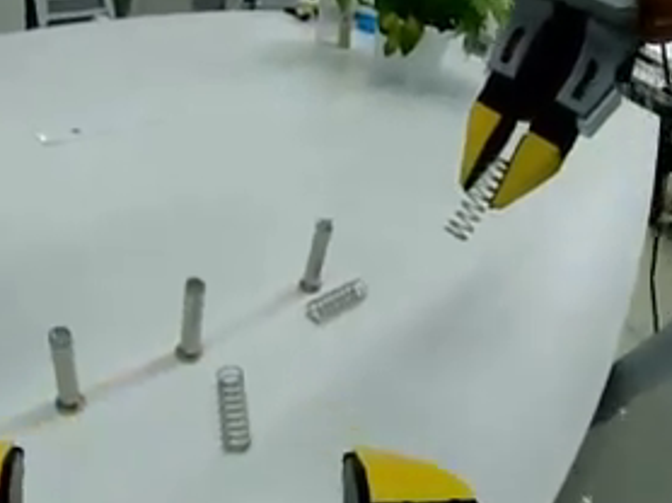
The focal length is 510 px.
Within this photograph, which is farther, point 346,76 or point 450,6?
point 346,76

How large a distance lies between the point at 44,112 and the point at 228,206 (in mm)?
315

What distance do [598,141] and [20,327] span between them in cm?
109.3

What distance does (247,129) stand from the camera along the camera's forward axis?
2.040ft

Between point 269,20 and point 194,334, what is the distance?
4.051 feet

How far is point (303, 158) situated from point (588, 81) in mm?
377

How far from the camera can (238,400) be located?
0.29 meters

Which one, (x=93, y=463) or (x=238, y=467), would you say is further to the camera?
(x=238, y=467)

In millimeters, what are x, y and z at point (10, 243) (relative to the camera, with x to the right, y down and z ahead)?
(-253, -4, 343)

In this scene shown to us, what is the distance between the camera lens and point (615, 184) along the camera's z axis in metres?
0.78

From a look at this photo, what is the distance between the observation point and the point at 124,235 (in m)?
0.39

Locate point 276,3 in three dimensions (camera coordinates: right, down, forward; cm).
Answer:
(-19.0, -96.4, 182.8)

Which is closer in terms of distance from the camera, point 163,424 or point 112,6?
point 163,424

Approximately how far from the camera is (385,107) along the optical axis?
813 millimetres

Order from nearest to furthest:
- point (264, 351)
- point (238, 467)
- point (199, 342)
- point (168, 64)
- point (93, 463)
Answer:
1. point (93, 463)
2. point (238, 467)
3. point (199, 342)
4. point (264, 351)
5. point (168, 64)

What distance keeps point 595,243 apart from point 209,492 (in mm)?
532

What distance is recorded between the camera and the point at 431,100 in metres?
0.91

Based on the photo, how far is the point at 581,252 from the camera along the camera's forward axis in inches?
21.61

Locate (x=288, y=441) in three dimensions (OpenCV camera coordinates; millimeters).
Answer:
(-22, 107, 274)

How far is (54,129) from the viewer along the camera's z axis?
0.52 meters

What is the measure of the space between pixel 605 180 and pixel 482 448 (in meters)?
0.66

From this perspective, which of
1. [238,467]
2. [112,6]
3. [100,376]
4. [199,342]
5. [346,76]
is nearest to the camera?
[238,467]

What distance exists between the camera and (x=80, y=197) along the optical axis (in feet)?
1.38
